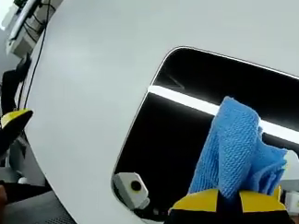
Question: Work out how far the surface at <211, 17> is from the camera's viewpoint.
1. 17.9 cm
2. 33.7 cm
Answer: 1.

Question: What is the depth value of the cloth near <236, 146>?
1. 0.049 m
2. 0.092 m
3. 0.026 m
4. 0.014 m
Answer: 2.

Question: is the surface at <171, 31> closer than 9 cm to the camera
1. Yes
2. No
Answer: 2.

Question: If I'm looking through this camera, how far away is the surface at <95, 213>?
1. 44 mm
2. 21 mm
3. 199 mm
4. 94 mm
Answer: 3.

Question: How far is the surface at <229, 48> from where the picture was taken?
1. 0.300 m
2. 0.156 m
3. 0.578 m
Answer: 2.

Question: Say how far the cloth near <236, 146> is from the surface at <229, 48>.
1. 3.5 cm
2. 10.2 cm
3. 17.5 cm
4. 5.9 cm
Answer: 2.

